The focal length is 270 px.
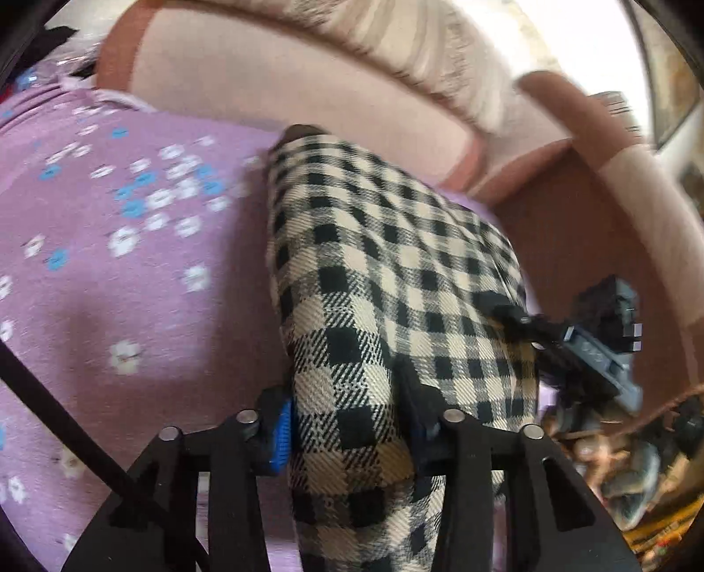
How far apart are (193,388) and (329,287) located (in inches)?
4.63

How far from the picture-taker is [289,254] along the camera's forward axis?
0.14 m

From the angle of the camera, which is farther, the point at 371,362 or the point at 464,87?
the point at 464,87

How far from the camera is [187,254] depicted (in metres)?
0.19

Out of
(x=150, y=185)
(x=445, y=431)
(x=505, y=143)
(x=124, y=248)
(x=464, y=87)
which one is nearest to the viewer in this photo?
(x=445, y=431)

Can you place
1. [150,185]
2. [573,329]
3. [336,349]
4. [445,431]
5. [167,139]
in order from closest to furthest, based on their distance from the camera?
[445,431]
[336,349]
[573,329]
[150,185]
[167,139]

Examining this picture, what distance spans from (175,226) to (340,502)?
0.748 ft

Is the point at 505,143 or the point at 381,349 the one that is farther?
the point at 505,143

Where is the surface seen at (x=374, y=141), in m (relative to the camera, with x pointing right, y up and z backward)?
(0.040, 0.255, -0.430)

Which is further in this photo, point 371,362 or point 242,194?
point 242,194

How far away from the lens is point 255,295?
20.6 centimetres

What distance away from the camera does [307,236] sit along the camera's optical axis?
137mm

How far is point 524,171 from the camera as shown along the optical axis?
0.58 metres

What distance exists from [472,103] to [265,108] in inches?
15.07

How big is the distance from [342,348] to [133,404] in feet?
0.47

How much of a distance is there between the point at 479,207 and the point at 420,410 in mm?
699

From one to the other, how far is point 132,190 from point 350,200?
0.21 metres

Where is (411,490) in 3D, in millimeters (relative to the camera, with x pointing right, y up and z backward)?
(23, -79, -82)

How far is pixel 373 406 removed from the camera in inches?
3.63

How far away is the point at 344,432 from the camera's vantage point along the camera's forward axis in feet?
0.28

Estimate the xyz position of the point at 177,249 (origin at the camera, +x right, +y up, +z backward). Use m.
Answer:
(-0.140, 0.030, -0.185)

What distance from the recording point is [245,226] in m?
0.23

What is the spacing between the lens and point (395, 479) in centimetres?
8.0
